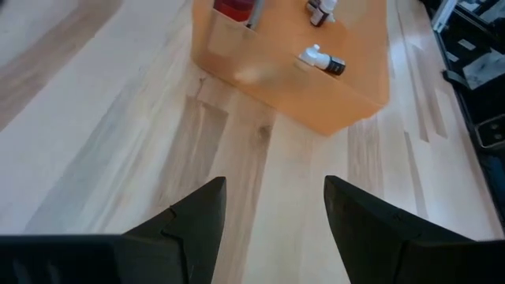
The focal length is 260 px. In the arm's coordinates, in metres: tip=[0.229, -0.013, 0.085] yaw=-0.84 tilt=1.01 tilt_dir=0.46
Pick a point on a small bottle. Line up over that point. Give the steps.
Small bottle: at (328, 63)
Spot straight below the gripper: (217, 240)
Gap right in the picture ≈ 0.110 m
Gap up in the picture ≈ 0.209 m
Picture right, in the arm's axes = (cos(yaw), sin(yaw)) = (cos(-0.84), sin(-0.84)) = (0.667, -0.745)
Picture up, in the arm's axes = (-sin(yaw), cos(yaw)) = (0.745, 0.667)
Move = gap right * picture right + gap up * picture up = 0.110 * (0.667, -0.745) + 0.209 * (0.745, 0.667) = (0.229, 0.057) m
Target = tip + move = (0.229, -0.013) + (0.229, 0.057) = (0.458, 0.044) m
Length of the move = sqrt(0.229^2 + 0.057^2) = 0.236 m
Lined up before the move (within 0.02 m)? 0.236 >= 0.02, so no
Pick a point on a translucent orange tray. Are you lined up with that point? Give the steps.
Translucent orange tray: at (249, 56)
Spot straight below the gripper: (217, 240)
Gap right in the picture ≈ 0.000 m
Gap up in the picture ≈ 0.135 m
Picture right, in the arm's axes = (cos(yaw), sin(yaw)) = (cos(-0.84), sin(-0.84)) = (0.667, -0.745)
Picture up, in the arm's axes = (-sin(yaw), cos(yaw)) = (0.745, 0.667)
Move = gap right * picture right + gap up * picture up = 0.000 * (0.667, -0.745) + 0.135 * (0.745, 0.667) = (0.101, 0.090) m
Target = tip + move = (0.229, -0.013) + (0.101, 0.090) = (0.330, 0.077) m
Length of the move = sqrt(0.101^2 + 0.090^2) = 0.135 m
Lined up (within 0.02 m)? 0.135 >= 0.02, so no
